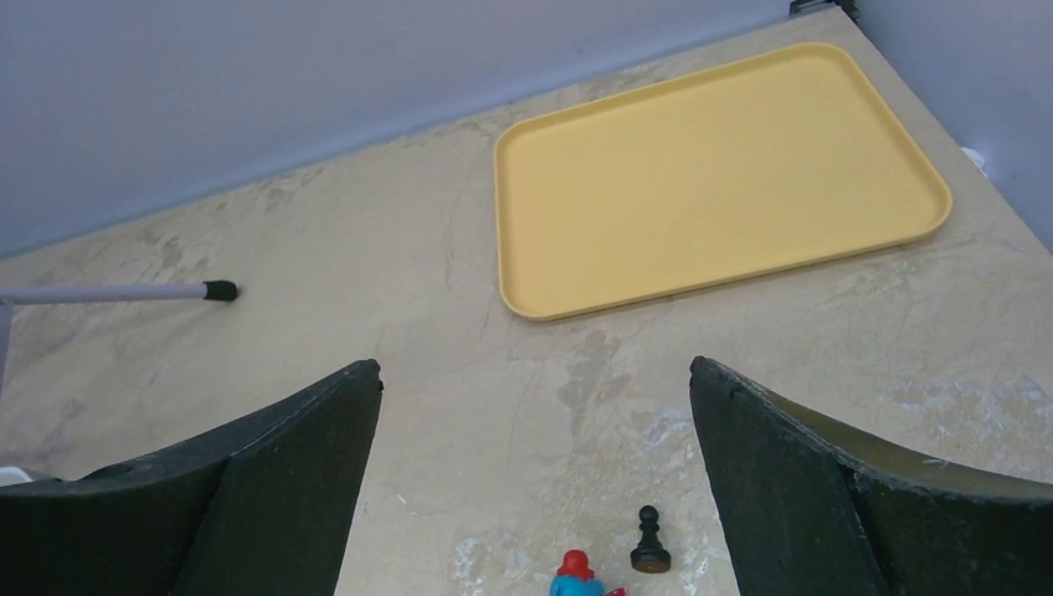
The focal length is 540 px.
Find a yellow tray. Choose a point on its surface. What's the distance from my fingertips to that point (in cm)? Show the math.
Where the fingertips would meet: at (529, 401), depth ≈ 14.8 cm
Yellow tray: at (744, 170), depth ≈ 41.5 cm
Forward = object depth - fingertip depth = 41.5 - 14.8 = 26.7 cm
Right of the fingertips ≈ 16.3 cm
Down from the fingertips ≈ -13.0 cm
Straight-line distance = sqrt(forward^2 + right^2 + down^2) = sqrt(26.7^2 + 16.3^2 + (-13.0)^2) = 33.9 cm
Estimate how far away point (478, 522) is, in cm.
32.5
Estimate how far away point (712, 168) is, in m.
0.426
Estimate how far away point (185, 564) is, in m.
0.066
